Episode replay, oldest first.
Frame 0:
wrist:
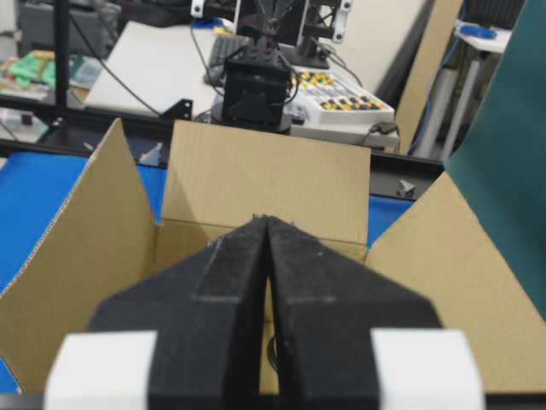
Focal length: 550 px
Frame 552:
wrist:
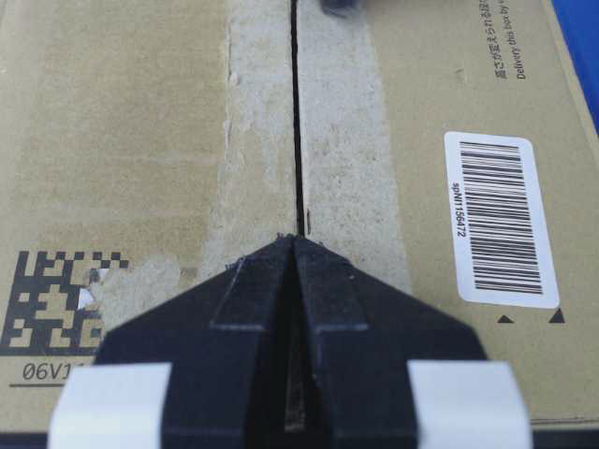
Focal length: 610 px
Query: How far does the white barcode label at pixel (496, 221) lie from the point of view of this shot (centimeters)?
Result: about 17.9 cm
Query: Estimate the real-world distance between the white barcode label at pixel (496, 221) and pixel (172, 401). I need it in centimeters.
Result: about 12.8 cm
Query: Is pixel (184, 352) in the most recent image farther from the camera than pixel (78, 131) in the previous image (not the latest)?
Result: no
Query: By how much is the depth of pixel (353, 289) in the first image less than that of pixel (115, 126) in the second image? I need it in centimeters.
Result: 8.8 cm
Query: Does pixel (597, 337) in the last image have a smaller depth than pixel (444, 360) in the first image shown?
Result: no
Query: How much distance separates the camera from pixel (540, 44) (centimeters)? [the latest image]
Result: about 21.6 cm
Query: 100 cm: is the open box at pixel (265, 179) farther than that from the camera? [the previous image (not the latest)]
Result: no
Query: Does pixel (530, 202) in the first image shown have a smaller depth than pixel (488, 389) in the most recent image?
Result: no
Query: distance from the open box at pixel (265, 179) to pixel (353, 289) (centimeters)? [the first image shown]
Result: about 41.1 cm
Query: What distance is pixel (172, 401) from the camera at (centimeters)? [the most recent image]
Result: about 7.9 cm
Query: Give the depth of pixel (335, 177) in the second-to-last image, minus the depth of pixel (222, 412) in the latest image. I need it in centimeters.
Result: 43.8 cm
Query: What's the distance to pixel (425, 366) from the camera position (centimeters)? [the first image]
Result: about 7.8 cm
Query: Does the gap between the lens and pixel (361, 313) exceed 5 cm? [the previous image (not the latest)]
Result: yes
